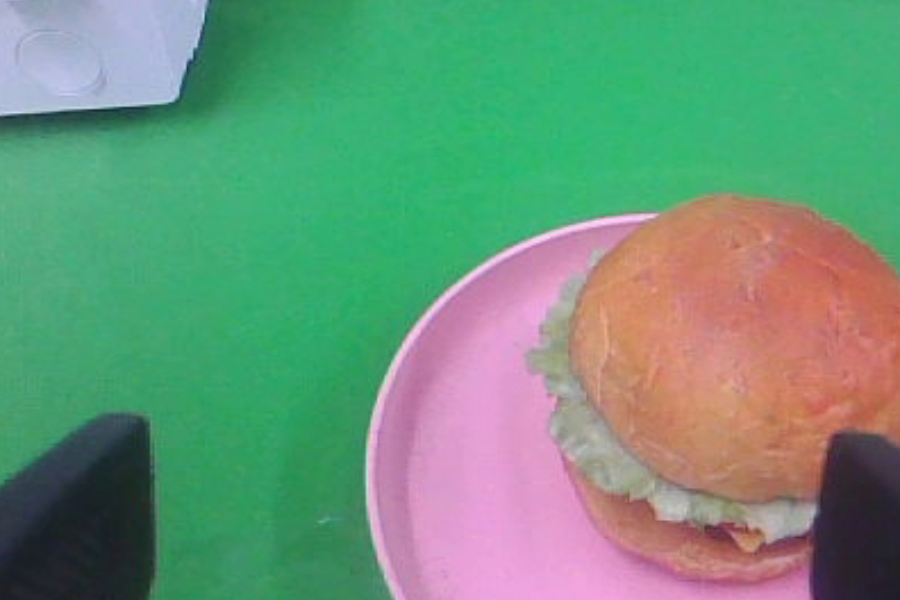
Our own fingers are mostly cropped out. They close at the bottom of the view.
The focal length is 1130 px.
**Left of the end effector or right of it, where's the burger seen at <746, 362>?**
right

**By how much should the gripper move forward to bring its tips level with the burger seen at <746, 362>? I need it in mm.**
about 172 mm

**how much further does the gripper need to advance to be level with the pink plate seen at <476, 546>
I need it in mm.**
about 218 mm

